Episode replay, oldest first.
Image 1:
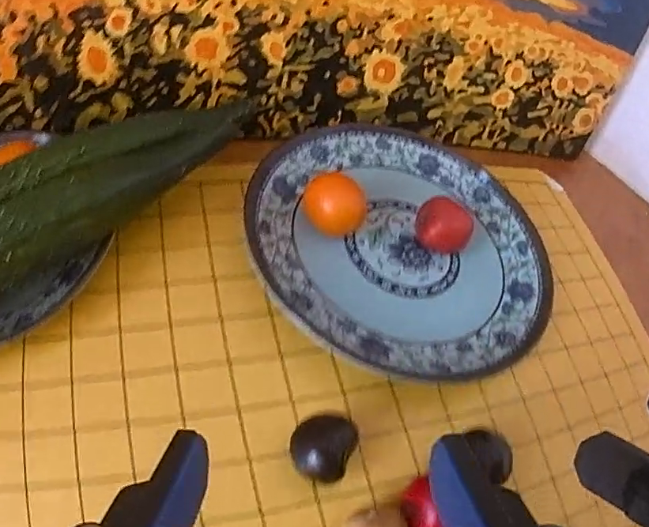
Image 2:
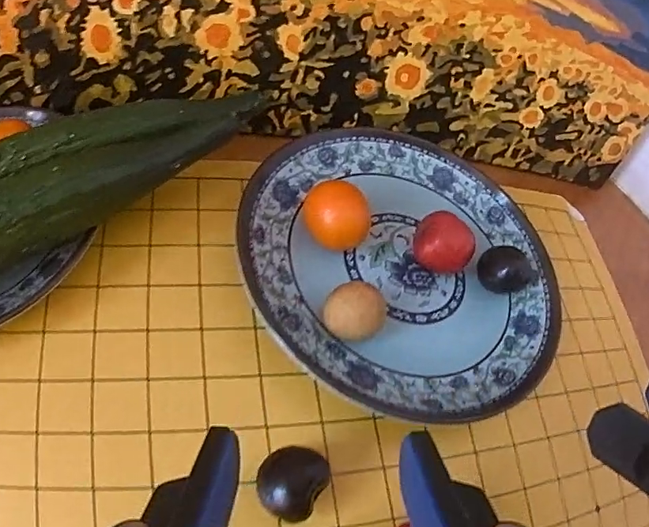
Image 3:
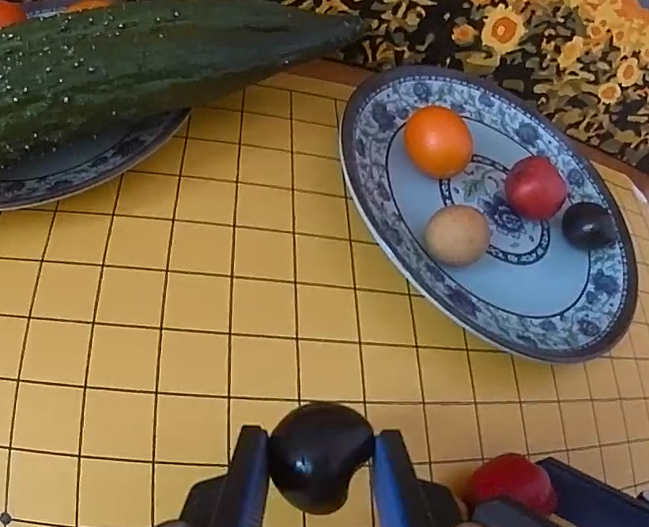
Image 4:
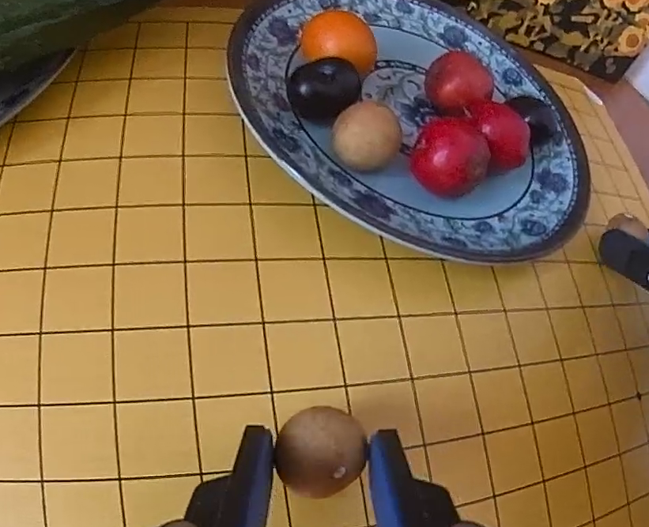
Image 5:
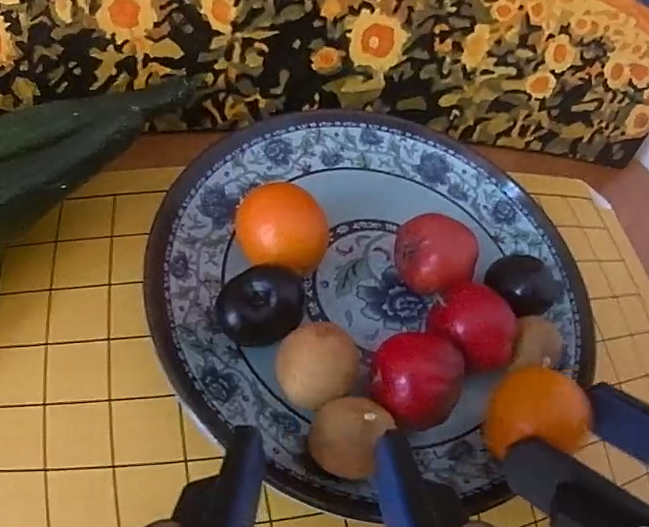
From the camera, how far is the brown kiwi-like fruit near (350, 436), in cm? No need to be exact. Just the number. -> 13
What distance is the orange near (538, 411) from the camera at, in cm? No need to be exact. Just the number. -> 12
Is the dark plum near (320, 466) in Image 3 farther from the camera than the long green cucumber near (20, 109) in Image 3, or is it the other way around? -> long green cucumber
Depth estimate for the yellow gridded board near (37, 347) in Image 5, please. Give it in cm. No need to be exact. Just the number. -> 15
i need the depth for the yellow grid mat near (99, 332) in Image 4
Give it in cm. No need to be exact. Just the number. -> 13
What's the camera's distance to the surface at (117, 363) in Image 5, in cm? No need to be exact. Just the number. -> 15
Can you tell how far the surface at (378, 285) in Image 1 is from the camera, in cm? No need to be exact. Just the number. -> 25
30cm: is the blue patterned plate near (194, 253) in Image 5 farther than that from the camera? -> no
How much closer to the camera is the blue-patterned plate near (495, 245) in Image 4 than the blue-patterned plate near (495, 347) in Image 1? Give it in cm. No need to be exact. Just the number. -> 5
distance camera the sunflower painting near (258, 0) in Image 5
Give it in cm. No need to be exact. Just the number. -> 18
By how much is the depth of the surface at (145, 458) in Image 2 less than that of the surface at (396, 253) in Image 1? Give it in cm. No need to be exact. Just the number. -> 10
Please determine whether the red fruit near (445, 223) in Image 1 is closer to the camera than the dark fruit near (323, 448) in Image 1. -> no
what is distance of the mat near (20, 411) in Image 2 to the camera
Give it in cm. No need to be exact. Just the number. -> 16
